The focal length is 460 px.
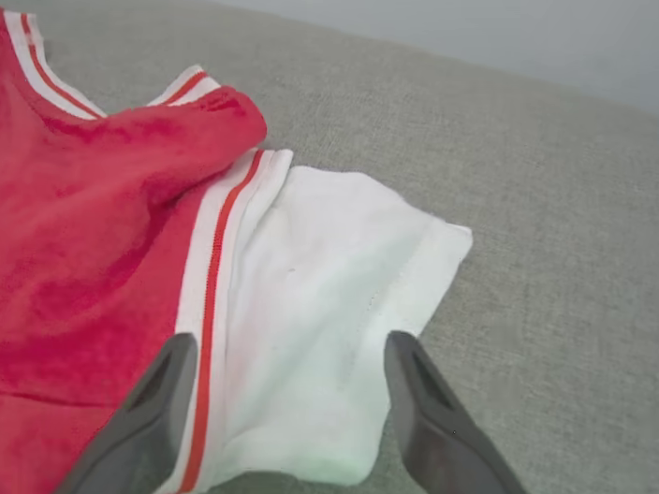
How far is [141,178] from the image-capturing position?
0.544ft

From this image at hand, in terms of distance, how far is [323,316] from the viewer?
0.528 ft

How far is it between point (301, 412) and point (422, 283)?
0.222ft

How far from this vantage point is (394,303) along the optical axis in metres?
0.176

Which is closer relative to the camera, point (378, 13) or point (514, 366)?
point (514, 366)

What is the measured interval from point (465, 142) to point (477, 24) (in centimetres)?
28.4

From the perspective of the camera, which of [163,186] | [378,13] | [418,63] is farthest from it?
[378,13]

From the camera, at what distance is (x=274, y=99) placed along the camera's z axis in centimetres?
26.5

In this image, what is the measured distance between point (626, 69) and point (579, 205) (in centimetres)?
32.3

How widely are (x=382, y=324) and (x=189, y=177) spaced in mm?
94

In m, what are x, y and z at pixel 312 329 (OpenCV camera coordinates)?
(-0.006, 0.028, 0.157)

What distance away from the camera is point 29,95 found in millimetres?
215

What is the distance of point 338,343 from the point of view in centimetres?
16.2

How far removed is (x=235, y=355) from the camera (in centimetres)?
14.9

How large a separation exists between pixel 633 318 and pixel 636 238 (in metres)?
0.051

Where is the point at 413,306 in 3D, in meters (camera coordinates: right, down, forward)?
(0.030, 0.022, 0.176)

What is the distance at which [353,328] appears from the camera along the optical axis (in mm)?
167

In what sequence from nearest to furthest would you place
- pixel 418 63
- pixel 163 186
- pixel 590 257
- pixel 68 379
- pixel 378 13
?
1. pixel 68 379
2. pixel 163 186
3. pixel 590 257
4. pixel 418 63
5. pixel 378 13

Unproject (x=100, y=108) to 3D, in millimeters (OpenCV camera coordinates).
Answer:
(-123, -75, 241)

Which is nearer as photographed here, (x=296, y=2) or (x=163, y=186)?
(x=163, y=186)

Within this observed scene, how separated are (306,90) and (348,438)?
0.665 ft

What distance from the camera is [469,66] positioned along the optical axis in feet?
1.066
